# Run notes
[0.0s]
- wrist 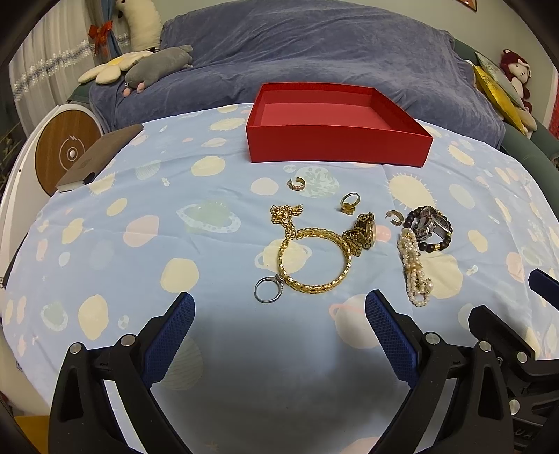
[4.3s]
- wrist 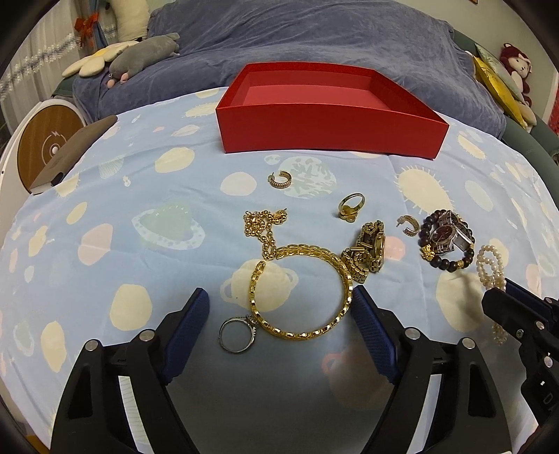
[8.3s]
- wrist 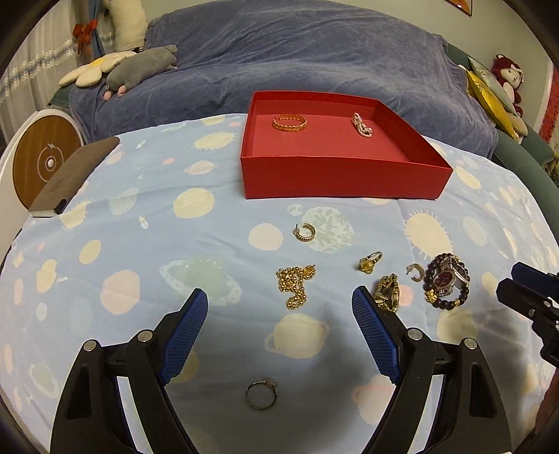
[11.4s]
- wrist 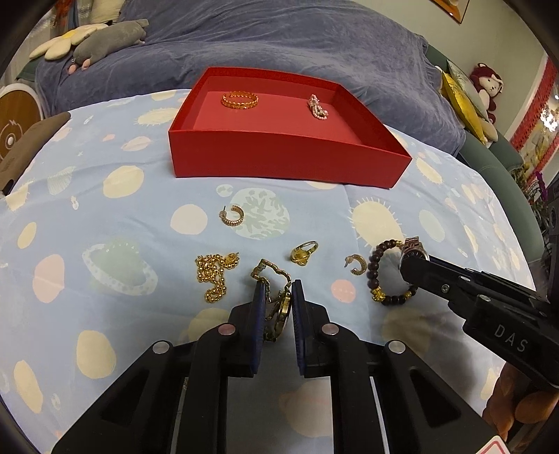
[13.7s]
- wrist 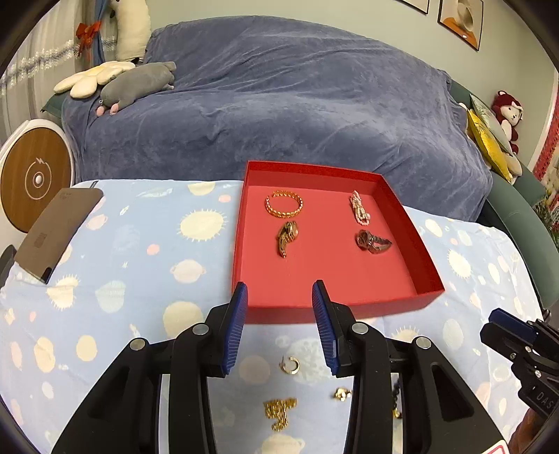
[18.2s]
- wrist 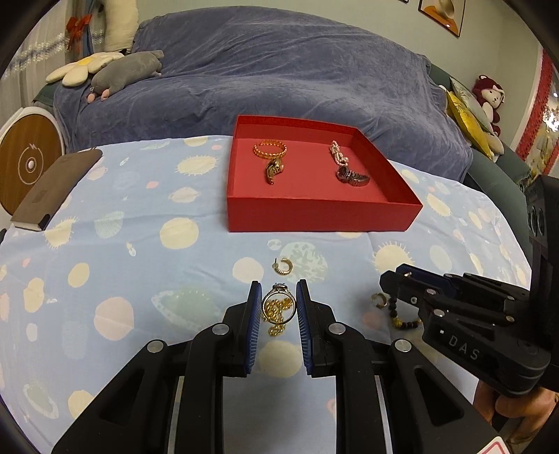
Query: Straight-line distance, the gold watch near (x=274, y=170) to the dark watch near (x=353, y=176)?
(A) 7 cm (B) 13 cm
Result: B
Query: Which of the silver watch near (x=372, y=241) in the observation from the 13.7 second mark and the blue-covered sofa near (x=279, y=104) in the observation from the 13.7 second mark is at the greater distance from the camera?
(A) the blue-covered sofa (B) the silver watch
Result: A
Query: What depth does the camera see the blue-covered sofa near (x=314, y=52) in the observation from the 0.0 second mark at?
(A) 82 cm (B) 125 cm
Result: A
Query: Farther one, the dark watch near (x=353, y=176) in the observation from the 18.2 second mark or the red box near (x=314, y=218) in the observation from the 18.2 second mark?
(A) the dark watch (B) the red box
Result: A
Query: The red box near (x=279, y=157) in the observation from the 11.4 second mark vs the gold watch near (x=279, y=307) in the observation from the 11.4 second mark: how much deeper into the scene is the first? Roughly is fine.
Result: 5 cm
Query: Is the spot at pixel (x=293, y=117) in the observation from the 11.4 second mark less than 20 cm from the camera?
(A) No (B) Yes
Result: A
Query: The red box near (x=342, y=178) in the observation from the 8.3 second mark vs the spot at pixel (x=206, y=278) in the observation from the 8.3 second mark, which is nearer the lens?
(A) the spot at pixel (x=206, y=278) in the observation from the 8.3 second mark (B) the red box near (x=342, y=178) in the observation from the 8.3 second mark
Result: A
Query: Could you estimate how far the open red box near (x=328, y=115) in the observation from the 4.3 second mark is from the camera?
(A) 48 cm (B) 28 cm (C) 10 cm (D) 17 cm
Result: D
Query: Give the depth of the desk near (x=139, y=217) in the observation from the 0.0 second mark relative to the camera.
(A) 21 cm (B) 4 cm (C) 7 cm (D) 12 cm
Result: A
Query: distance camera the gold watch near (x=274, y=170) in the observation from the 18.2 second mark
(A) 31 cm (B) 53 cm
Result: A
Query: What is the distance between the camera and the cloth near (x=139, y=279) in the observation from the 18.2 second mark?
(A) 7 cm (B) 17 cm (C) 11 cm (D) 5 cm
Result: B
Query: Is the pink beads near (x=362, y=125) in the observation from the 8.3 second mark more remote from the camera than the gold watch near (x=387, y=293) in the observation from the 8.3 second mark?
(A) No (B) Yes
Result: B
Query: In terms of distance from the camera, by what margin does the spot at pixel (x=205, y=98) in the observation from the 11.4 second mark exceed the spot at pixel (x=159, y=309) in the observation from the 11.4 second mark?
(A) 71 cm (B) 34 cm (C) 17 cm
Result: C
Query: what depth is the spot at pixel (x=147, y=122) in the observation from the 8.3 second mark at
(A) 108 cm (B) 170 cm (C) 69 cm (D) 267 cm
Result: C
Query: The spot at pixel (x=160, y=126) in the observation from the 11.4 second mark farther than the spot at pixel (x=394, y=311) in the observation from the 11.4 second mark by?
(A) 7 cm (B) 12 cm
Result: A
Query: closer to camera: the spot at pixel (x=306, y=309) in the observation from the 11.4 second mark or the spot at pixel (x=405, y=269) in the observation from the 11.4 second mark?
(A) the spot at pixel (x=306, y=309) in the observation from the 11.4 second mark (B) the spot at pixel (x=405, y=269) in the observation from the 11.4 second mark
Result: A
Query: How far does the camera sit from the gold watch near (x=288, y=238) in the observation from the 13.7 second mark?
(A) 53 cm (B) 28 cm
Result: B
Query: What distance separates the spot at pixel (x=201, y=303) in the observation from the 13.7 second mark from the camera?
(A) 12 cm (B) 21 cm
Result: B
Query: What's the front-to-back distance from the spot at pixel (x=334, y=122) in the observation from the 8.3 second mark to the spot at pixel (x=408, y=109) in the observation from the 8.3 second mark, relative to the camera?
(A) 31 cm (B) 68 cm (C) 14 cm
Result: A
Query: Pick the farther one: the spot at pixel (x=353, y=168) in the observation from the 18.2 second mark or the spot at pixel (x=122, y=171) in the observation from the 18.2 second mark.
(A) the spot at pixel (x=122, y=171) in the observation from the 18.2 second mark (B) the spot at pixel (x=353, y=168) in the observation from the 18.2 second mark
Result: B
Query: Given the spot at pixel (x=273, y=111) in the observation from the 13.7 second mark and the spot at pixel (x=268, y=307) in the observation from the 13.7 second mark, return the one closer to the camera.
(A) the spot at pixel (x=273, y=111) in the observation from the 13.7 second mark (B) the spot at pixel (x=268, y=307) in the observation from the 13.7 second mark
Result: B
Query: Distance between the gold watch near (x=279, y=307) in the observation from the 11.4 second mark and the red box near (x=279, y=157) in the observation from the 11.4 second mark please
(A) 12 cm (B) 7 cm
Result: A
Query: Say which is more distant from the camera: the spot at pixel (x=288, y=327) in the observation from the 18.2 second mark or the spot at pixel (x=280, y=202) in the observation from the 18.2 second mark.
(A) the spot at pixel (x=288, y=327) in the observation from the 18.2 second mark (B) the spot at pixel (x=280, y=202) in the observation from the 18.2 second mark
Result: B
